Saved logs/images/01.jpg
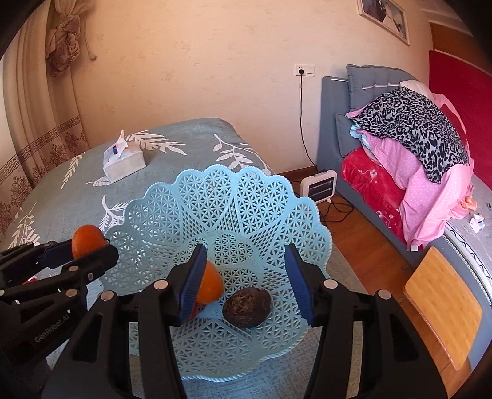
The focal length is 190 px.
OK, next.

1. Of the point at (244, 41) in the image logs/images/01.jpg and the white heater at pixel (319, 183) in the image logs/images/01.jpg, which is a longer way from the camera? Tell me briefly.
I'd go with the white heater at pixel (319, 183) in the image logs/images/01.jpg.
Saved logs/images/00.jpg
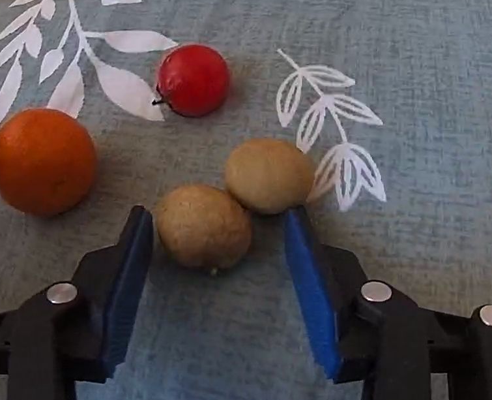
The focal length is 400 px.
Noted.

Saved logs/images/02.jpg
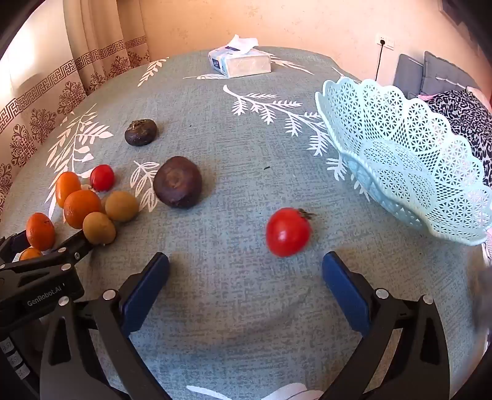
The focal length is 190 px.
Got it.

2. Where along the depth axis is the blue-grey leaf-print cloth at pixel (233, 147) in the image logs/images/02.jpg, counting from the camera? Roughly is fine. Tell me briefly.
It's 18 centimeters away.
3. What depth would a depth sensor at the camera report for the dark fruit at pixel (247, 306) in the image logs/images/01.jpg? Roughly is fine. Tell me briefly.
The depth is 13 centimeters.
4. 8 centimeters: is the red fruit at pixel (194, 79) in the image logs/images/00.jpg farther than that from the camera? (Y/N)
Y.
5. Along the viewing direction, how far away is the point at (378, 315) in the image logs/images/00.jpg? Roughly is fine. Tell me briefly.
It's about 8 centimeters away.
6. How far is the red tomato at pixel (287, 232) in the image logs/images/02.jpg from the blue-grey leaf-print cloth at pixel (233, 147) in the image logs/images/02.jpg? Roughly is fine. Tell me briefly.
Approximately 11 centimeters.
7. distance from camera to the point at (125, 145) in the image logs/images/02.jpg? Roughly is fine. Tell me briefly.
Maybe 20 centimeters.
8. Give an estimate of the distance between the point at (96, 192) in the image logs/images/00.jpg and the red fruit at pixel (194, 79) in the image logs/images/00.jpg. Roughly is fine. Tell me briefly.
Roughly 6 centimeters.
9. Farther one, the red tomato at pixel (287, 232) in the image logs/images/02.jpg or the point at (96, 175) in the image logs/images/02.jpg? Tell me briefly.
The point at (96, 175) in the image logs/images/02.jpg is the more distant one.
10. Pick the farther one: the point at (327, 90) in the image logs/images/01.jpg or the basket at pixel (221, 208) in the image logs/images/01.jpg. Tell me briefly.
The point at (327, 90) in the image logs/images/01.jpg is the more distant one.
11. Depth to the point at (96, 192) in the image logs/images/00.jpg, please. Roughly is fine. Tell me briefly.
That's 14 centimeters.
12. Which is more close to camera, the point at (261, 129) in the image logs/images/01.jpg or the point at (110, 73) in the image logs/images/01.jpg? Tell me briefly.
Pretty sure it's the point at (110, 73) in the image logs/images/01.jpg.
